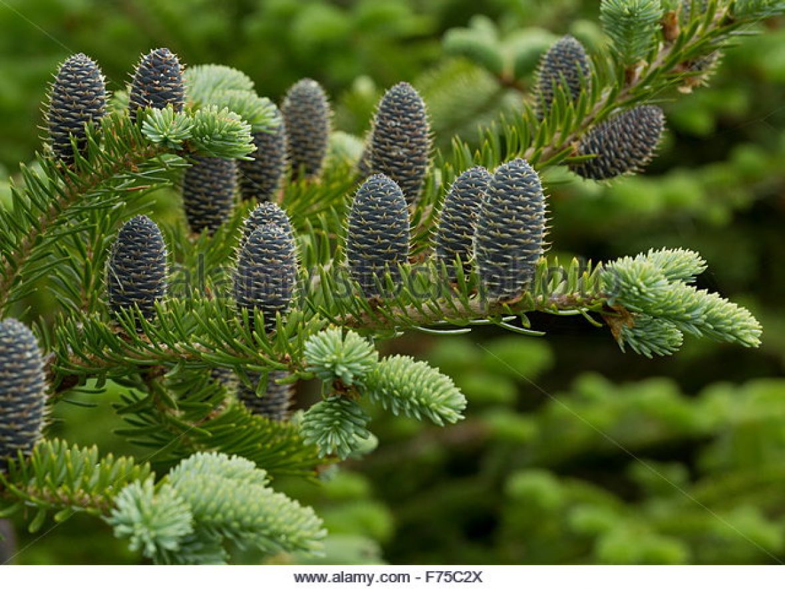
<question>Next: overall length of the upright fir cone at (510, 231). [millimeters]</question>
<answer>The maximum extent of the upright fir cone at (510, 231) is roughly 56 millimetres.</answer>
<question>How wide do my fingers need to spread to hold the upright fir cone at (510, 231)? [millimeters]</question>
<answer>The width of the upright fir cone at (510, 231) is 26 millimetres.</answer>
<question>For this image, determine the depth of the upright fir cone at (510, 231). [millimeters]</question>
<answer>From the look of it, the upright fir cone at (510, 231) is 522 millimetres from the camera.</answer>
